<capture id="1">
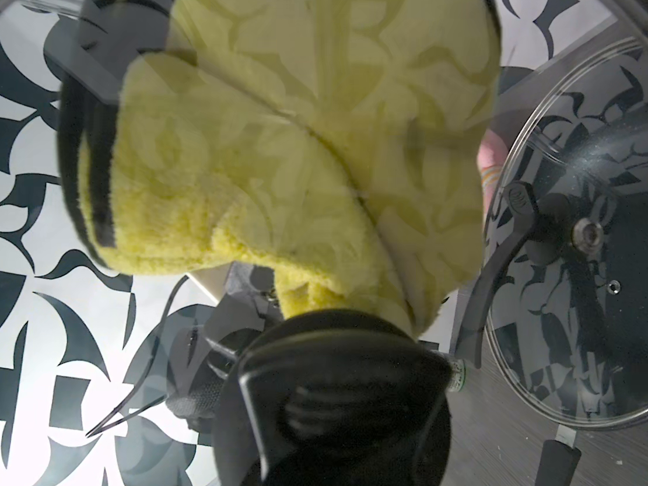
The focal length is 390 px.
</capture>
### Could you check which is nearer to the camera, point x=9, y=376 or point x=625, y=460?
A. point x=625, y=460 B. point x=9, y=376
A.

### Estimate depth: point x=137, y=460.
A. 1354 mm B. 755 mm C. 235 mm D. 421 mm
B.

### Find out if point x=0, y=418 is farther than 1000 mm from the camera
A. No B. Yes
A.

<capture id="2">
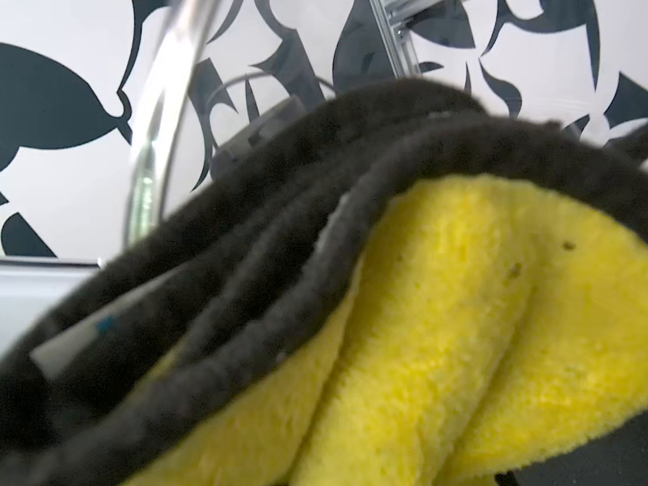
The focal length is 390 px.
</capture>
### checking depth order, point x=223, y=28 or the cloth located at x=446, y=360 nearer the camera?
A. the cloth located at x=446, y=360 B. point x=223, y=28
A.

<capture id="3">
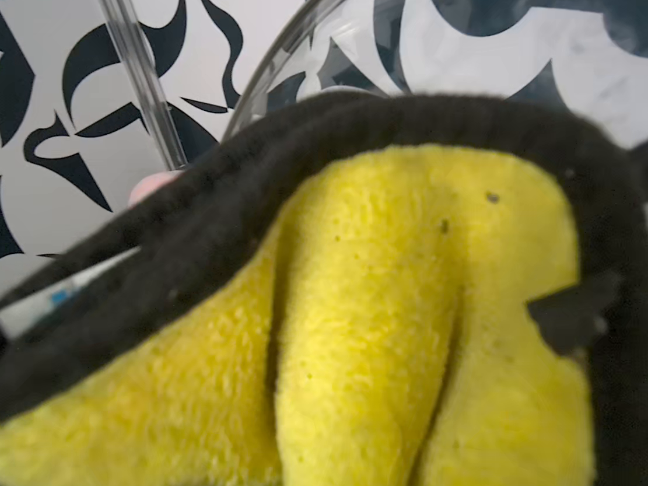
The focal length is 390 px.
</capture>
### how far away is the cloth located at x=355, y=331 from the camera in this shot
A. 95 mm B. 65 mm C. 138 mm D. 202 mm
B.

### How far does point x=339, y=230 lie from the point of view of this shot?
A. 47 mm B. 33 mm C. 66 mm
C.

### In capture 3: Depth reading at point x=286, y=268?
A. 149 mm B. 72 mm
B.

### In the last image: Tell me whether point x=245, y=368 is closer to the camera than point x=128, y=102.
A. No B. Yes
B.

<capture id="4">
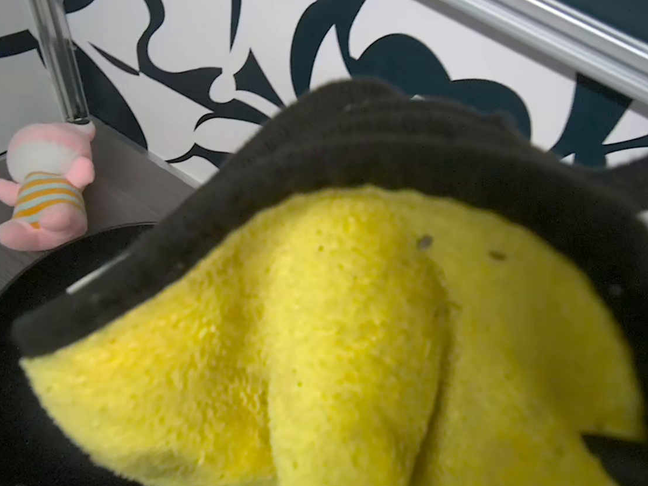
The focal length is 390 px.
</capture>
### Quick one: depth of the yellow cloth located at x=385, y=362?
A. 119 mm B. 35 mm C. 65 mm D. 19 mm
C.

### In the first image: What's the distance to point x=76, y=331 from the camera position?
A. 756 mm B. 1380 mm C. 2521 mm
A.

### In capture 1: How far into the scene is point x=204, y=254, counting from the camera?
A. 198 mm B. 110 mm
B.

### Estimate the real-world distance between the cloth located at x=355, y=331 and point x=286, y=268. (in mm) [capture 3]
17 mm

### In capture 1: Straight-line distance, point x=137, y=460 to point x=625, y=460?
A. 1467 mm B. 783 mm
B.

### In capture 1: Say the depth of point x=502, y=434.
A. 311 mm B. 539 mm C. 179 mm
B.

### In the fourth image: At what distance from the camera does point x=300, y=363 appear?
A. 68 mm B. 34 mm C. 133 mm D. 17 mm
A.

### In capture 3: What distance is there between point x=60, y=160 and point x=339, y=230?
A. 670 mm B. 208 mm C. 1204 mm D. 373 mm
A.

